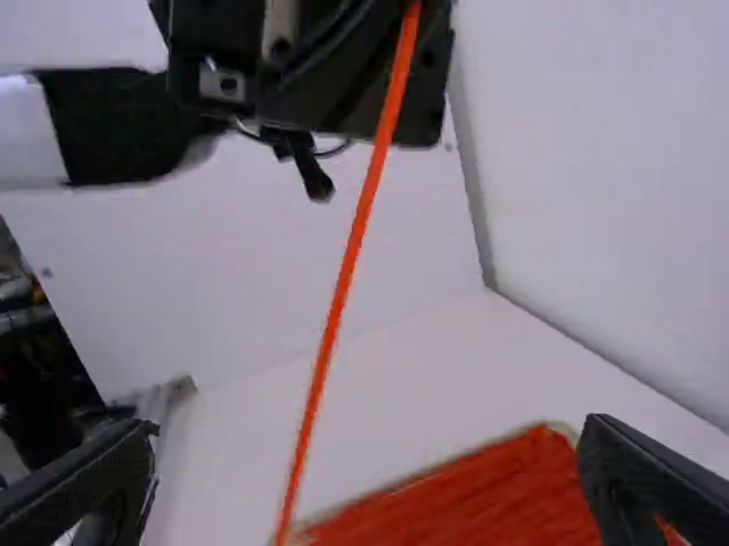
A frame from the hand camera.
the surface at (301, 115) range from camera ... 0.14 m
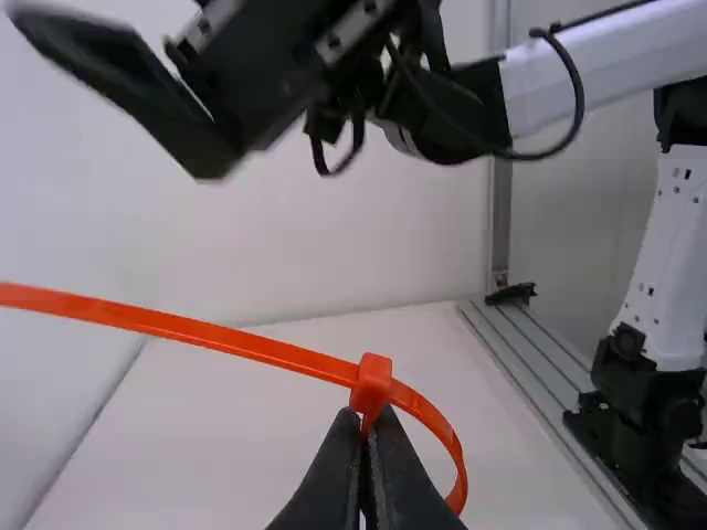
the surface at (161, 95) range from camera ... 0.16 m
